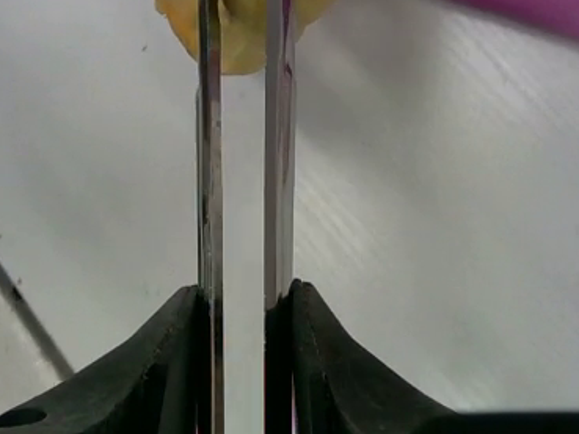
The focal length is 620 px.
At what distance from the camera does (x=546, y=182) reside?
10.24 inches

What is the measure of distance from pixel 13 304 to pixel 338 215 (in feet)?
0.72

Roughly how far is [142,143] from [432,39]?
0.16m

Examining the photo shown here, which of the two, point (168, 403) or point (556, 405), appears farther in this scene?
point (556, 405)

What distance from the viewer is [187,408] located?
11.3 centimetres

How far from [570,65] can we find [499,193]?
59 mm

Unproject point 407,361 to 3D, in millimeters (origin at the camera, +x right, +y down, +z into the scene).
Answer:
(54, 66, 288)

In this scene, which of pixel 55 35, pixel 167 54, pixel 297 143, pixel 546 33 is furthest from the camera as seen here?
pixel 55 35

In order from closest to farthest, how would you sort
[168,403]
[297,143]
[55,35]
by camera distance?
[168,403]
[297,143]
[55,35]

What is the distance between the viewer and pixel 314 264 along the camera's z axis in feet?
0.99

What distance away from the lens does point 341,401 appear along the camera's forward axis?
0.08 metres

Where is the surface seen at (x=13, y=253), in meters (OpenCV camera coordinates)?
(-0.170, 0.022, 0.376)

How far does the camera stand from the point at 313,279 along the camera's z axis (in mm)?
302

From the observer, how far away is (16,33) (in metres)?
0.36

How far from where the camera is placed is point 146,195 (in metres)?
0.34

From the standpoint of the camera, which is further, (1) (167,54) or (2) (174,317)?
(1) (167,54)

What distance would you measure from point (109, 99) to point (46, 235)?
0.09 meters

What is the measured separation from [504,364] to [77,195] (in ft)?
0.80

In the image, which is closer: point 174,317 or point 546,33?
point 174,317

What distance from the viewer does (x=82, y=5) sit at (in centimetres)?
34.3

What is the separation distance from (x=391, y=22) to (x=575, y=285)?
0.454ft

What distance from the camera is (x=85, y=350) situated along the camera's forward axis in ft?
1.18

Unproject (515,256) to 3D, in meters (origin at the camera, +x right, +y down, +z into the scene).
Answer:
(0.096, 0.017, 0.267)
